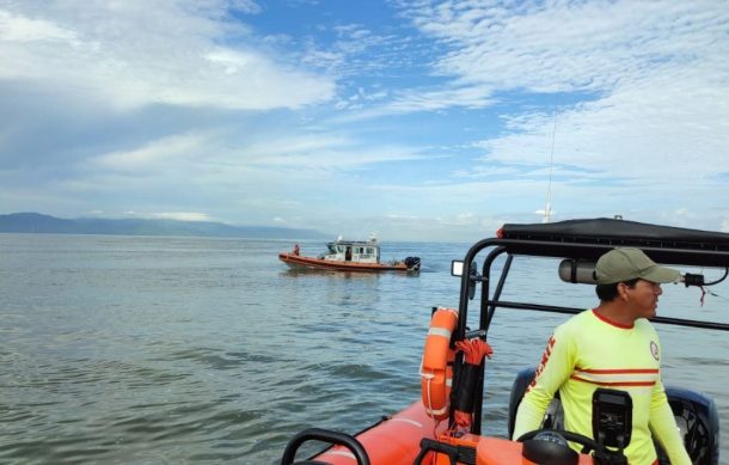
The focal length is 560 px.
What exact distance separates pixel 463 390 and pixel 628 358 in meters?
0.93

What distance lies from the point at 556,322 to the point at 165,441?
13118 millimetres

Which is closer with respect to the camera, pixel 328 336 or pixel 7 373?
pixel 7 373

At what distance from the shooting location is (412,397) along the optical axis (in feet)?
29.5

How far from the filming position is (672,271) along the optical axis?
2.20 metres

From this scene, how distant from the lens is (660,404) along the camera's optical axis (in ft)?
7.93

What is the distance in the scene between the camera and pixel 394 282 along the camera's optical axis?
36562mm

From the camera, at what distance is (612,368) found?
227 centimetres

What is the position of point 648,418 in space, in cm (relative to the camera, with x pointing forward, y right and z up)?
(237, 120, -79)

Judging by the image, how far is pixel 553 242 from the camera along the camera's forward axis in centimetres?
311

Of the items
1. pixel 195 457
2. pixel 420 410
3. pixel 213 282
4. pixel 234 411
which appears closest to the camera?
pixel 420 410

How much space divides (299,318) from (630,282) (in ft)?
58.7

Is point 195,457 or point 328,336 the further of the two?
point 328,336

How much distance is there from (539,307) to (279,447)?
4527mm

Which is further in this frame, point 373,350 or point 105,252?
point 105,252

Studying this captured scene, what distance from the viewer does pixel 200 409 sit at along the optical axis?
8234 mm

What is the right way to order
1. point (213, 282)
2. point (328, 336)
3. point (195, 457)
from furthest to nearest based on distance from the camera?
point (213, 282), point (328, 336), point (195, 457)

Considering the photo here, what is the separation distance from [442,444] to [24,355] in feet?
43.2

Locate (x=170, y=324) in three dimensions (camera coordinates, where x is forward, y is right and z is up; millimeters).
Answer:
(17422, -6056, -2870)

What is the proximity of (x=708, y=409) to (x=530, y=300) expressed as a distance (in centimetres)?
2399

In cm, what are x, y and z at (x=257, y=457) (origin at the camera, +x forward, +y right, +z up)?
(645, -123, -259)

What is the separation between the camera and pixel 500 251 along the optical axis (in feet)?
11.1

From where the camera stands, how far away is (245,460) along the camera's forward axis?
20.9ft
